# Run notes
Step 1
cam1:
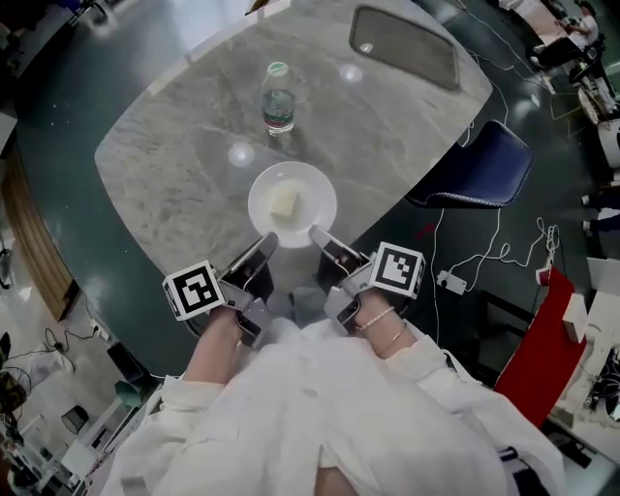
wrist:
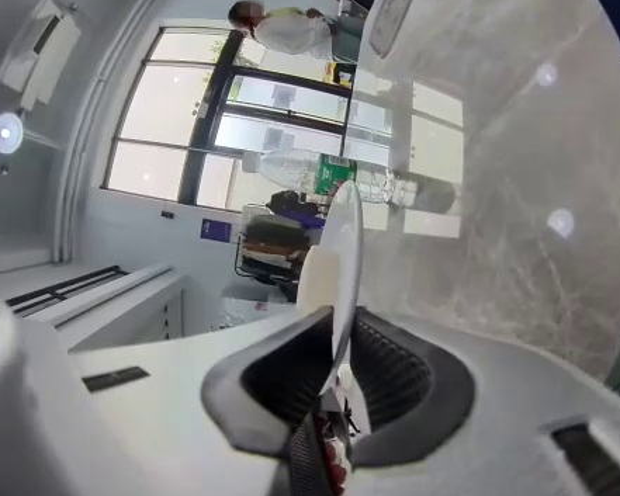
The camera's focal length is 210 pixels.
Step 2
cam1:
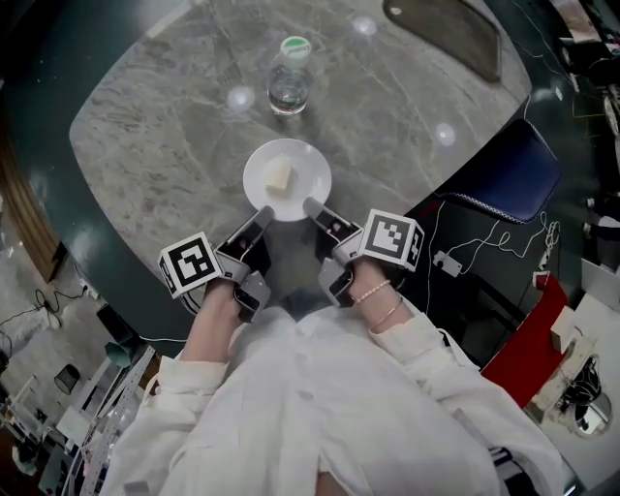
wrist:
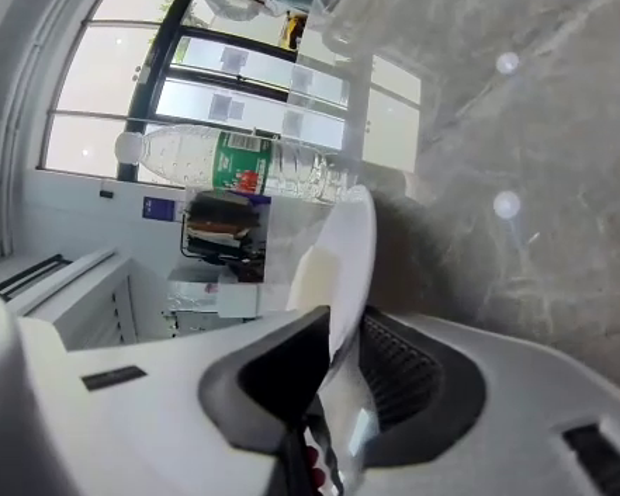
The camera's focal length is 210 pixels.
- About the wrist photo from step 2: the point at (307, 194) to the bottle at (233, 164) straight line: 0.08 meters.
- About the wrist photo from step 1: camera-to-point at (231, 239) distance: 3.17 meters.
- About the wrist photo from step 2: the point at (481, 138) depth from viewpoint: 0.07 meters.
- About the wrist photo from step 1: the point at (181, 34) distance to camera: 2.70 meters.
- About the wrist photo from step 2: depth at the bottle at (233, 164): 0.19 meters.
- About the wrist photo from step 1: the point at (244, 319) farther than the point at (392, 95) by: 2.61 meters.
